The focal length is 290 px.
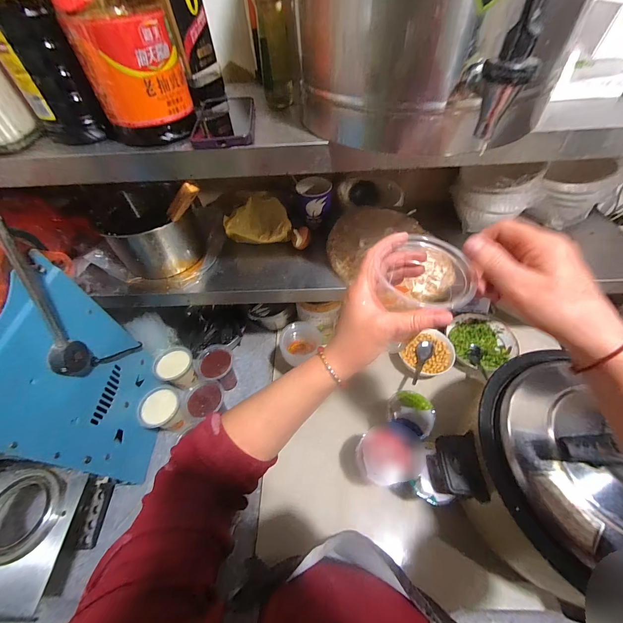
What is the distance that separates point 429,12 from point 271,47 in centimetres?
23.1

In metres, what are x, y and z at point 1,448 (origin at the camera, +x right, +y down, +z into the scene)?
(-0.404, 0.178, 0.373)

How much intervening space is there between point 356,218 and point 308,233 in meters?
0.11

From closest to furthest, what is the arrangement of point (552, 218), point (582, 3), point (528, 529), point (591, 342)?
point (591, 342)
point (582, 3)
point (528, 529)
point (552, 218)

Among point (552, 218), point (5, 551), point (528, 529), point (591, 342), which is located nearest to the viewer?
point (591, 342)

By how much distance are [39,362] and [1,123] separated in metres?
0.32

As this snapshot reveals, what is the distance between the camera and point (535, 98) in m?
0.33

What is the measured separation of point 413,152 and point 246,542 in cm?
72.7

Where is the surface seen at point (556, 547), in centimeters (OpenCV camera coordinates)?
(30.2, 29.1, 35.2)

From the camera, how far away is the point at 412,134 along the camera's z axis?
1.188 feet

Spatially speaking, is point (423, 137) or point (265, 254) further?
point (265, 254)

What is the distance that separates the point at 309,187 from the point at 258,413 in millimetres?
527

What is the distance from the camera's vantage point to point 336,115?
0.37 meters

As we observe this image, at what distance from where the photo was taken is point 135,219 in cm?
61.9

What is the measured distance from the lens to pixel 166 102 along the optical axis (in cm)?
36.0

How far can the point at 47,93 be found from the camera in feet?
1.17

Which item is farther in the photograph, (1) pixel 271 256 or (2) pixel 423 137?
(1) pixel 271 256

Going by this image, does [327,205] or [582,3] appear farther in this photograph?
[327,205]

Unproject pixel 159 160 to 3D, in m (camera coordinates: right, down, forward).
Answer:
(-0.279, -0.278, 0.526)

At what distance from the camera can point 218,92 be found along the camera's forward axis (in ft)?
1.66

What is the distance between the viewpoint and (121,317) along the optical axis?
71.4cm

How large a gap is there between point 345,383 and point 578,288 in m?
0.55

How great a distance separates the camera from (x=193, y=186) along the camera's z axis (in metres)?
0.42
